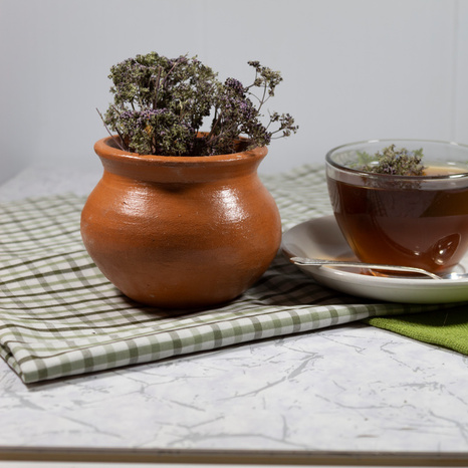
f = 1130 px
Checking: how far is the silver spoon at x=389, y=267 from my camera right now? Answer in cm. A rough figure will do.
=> Roughly 63 cm
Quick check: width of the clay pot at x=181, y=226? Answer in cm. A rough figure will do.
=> Roughly 11 cm
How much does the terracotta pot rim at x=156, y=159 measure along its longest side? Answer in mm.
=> Roughly 88 mm
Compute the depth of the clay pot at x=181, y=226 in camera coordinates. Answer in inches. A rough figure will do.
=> Roughly 23 in
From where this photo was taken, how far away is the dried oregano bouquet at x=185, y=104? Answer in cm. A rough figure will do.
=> Roughly 59 cm
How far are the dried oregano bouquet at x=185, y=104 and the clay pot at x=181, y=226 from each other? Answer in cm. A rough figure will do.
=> Roughly 6 cm
